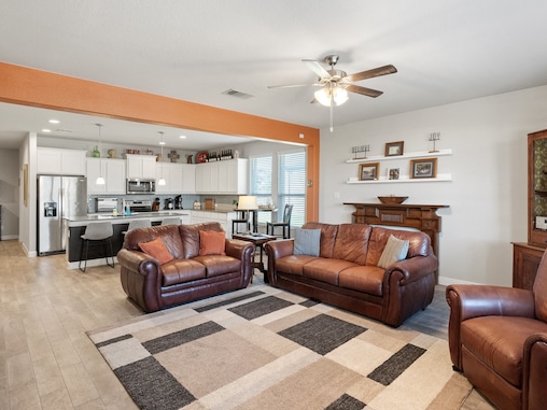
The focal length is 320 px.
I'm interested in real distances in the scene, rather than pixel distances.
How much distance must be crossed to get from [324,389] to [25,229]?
8.08m

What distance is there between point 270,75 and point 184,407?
10.4 ft

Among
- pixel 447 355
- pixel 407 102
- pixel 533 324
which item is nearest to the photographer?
pixel 533 324

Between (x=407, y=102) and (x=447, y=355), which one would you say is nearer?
(x=447, y=355)

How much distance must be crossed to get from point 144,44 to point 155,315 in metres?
2.79

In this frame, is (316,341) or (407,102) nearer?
(316,341)

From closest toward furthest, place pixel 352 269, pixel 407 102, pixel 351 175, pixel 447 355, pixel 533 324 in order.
pixel 533 324 < pixel 447 355 < pixel 352 269 < pixel 407 102 < pixel 351 175

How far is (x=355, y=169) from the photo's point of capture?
231 inches

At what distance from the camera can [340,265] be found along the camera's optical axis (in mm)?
3906

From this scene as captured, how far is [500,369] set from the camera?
1.85 meters

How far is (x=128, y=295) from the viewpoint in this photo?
4164 mm

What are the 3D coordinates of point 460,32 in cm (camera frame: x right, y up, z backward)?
(155, 143, -252)

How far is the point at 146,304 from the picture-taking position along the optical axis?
143 inches

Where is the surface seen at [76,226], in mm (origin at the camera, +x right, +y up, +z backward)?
(-3497, -376, -5796)

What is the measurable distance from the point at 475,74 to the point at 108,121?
227 inches

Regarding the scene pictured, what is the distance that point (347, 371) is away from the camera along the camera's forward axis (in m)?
2.44

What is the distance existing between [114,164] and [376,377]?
7.66 meters

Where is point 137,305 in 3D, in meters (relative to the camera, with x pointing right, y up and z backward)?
(-1.67, -1.23, -4.00)

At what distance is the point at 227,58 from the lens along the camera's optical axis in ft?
10.2

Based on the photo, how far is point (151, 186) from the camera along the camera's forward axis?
852 centimetres

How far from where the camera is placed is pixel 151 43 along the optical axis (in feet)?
9.29

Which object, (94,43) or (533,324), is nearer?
(533,324)

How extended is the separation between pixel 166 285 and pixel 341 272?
204 cm
